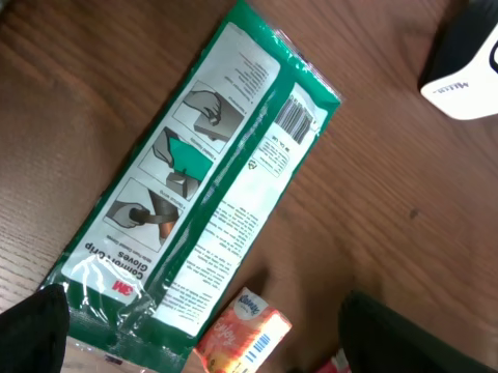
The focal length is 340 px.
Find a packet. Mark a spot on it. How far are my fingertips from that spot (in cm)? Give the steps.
Where the fingertips would meet: at (202, 306), depth ≈ 9.5 cm
Packet: at (148, 262), depth ≈ 26.6 cm
Forward = object depth - fingertip depth = 26.6 - 9.5 = 17.1 cm
Right of the fingertips ≈ -4.4 cm
Down from the fingertips ≈ 2.6 cm
Total distance = √(forward² + right² + down²) = √(17.1² + (-4.4)² + 2.6²) = 17.8 cm
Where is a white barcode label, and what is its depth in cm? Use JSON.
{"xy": [294, 119], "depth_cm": 30.7}
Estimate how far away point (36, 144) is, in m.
0.242
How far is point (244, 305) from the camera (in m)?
0.294
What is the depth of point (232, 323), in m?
0.287
